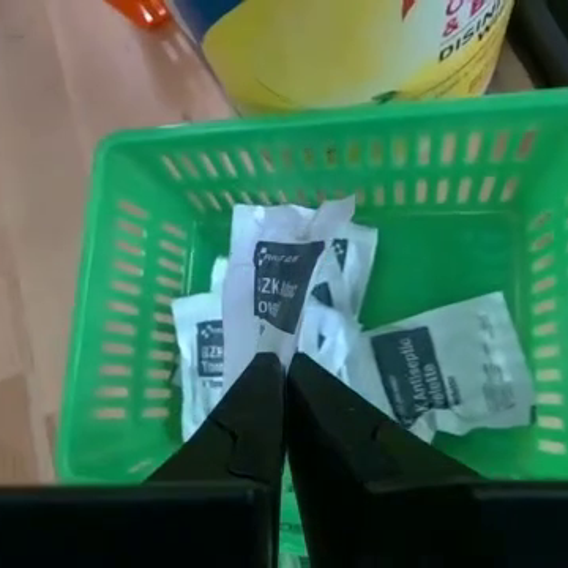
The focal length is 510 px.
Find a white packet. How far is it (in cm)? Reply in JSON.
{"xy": [447, 354], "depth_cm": 16.8}
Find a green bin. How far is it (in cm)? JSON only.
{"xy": [489, 180], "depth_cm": 16.4}
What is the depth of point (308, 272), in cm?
17.0
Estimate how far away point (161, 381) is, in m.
0.19
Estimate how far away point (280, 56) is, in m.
0.13
